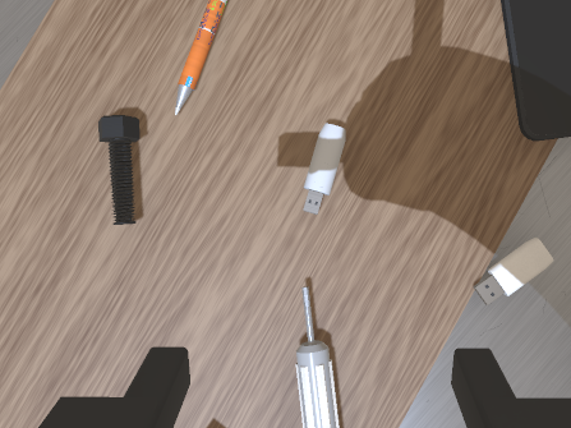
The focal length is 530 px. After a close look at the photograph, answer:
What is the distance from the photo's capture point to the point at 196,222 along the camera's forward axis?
298 millimetres

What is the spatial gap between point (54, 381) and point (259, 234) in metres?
0.136

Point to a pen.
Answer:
(216,3)

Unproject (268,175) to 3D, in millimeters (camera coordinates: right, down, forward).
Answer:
(-9, -21, 297)

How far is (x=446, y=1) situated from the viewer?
29.3 centimetres

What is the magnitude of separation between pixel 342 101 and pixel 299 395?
0.530 feet

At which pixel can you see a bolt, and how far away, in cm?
(120, 161), 28.8 cm

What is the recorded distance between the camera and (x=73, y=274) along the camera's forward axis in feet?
0.990

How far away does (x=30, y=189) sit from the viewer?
0.304m

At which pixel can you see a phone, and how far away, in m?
[565, 19], 0.281 m

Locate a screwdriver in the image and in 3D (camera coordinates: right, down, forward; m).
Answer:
(316,383), at (0.016, 0.088, 0.274)

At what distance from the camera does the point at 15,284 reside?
0.996 ft

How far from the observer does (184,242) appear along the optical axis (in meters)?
0.299

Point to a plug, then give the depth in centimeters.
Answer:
[323,165], 28.2 centimeters

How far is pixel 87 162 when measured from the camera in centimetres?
30.3

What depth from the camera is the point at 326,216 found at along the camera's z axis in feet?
0.965

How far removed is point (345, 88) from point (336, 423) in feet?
0.594

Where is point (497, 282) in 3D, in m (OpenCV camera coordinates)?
(0.116, 0.038, 0.281)
